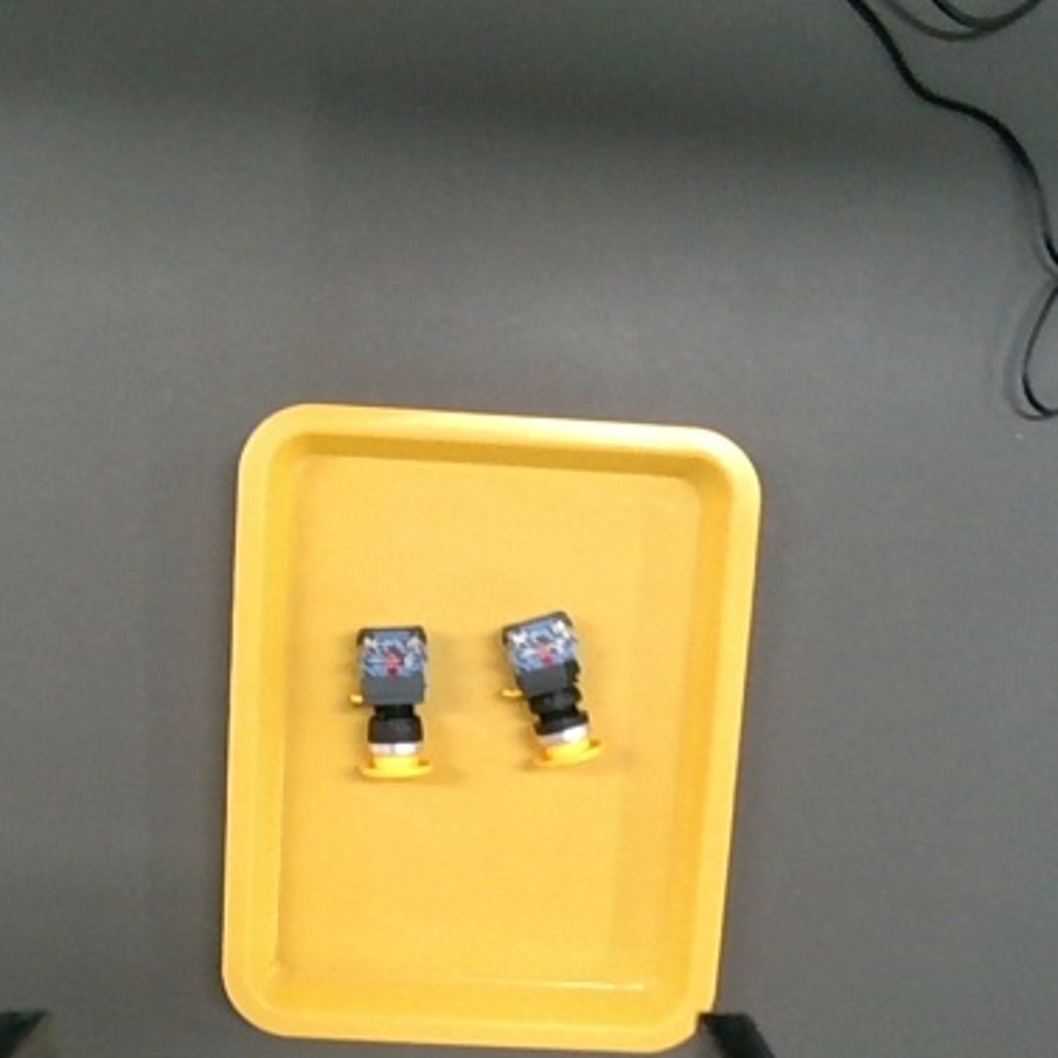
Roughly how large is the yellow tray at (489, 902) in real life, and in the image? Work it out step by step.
Real size ≈ 33.7 cm
Edge pixels: (467, 1043), (503, 418)
Size in the image = sqrt((503 - 467)^2 + (1043 - 418)^2) = 626 px
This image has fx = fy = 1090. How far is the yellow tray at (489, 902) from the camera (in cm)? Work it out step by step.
Distance = focal length * real size / size in the image = 1090 * 33.7 / 626 = 58.7 cm
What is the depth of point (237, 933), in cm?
58.6
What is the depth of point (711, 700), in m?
0.58
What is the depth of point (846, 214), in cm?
56.8
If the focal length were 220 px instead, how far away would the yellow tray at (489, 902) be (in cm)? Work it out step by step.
Distance = focal length * real size / size in the image = 220 * 33.7 / 626 = 11.8 cm
